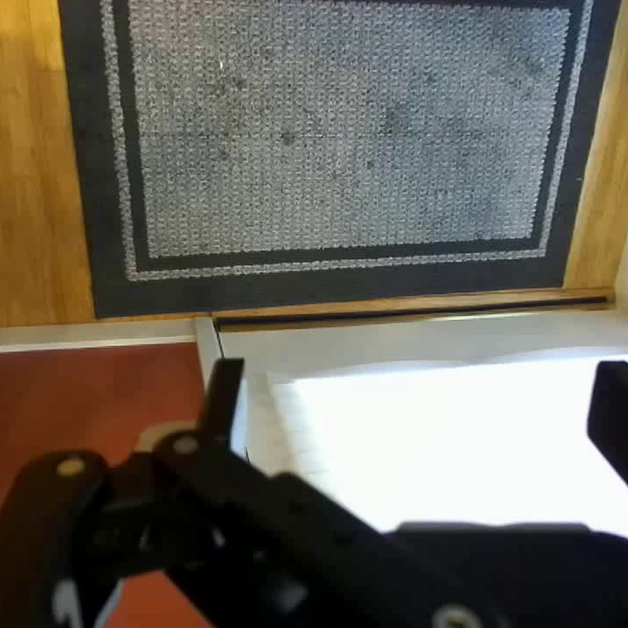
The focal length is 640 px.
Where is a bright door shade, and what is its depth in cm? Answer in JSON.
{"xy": [435, 446], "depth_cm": 111.9}
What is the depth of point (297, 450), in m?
1.082
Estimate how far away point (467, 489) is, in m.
1.019
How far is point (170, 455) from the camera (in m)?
0.113
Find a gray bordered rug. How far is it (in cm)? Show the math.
Location: (347, 139)
Opposite edges: (78, 158), (582, 158)
Size in the image = 582 - 78 = 504 px
True size ≈ 114.8 cm
Distance from the camera = focal length * true size / size in the image = 640 * 114.8 / 504 = 145.8 cm
